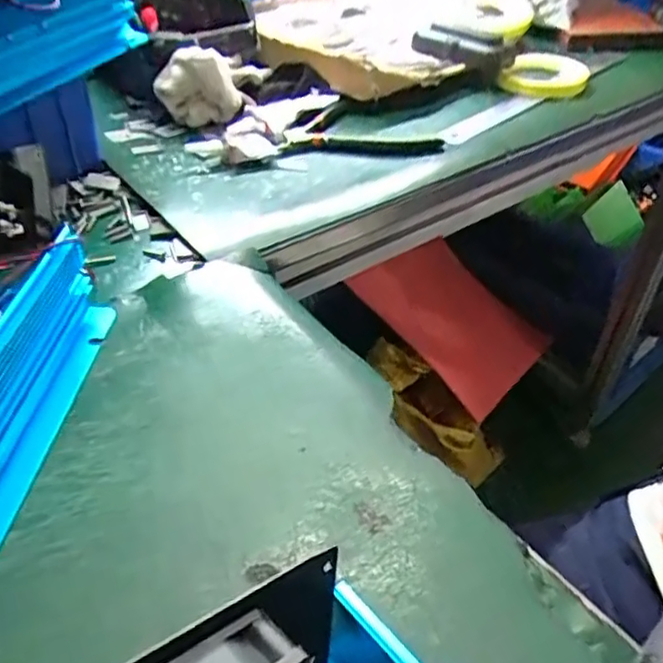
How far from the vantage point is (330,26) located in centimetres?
71.1

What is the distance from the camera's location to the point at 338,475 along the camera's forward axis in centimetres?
29.7

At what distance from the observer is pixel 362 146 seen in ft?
1.783

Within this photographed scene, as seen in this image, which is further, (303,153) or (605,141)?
(605,141)

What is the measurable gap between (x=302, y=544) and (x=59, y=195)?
0.329m

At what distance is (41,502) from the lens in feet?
0.902

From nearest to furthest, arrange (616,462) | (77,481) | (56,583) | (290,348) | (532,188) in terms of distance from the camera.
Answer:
(56,583)
(77,481)
(290,348)
(532,188)
(616,462)

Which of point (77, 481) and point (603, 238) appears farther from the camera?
point (603, 238)

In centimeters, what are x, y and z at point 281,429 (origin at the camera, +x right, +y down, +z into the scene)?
(-2.5, 4.8, 31.5)

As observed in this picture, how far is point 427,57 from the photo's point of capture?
0.639 metres

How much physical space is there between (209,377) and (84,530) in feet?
0.320

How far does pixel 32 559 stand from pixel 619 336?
3.178 ft

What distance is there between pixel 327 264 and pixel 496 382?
0.838 metres

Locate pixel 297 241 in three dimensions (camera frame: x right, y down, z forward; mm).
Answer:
(-23, -62, 441)

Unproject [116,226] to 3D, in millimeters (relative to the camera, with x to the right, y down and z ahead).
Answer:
(-150, -73, 445)

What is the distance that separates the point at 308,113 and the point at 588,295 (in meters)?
0.795

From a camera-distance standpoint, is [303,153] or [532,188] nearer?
[303,153]

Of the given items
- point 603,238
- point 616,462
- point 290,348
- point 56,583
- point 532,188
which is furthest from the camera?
point 616,462

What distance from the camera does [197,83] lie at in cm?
54.1

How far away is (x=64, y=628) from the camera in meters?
0.236

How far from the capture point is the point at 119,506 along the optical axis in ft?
0.919

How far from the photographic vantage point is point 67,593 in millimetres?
247

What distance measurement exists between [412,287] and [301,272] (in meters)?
0.638
